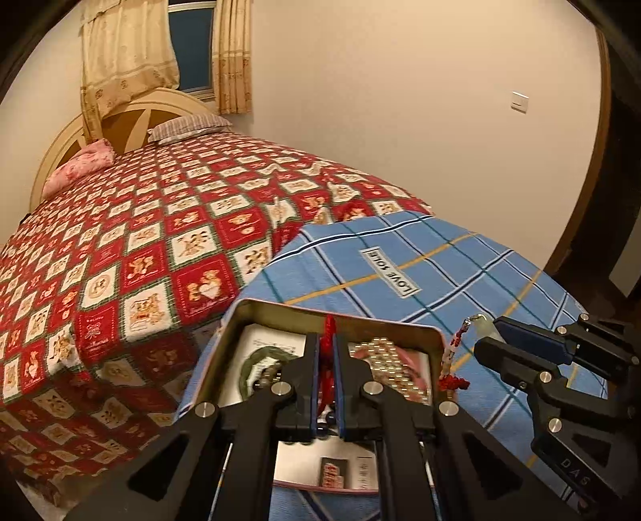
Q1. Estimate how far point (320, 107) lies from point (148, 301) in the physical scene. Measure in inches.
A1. The distance is about 79.4 inches.

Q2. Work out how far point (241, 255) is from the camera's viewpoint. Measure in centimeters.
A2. The depth is 37.0 centimeters.

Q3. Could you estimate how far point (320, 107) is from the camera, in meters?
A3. 1.691 meters, roughly.

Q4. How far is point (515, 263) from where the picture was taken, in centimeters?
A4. Close to 36.7 centimeters.

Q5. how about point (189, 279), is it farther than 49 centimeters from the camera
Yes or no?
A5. no

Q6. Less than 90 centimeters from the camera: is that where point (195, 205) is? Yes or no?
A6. yes

